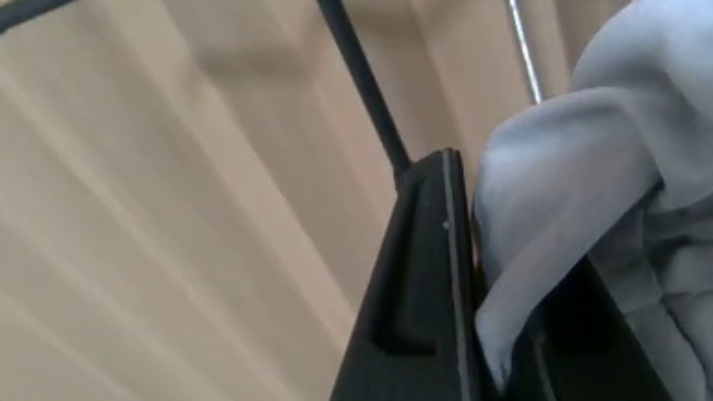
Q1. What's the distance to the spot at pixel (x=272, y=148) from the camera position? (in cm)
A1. About 84.5 centimetres.

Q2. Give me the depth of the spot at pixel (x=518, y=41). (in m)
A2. About 0.707 metres.

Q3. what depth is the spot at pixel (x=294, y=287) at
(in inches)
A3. About 43.0 inches.

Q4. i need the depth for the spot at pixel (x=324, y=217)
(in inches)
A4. About 36.7 inches.

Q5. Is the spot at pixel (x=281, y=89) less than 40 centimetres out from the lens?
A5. Nope.

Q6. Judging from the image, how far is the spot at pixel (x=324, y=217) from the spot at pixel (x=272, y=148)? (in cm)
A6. About 14.6 centimetres.

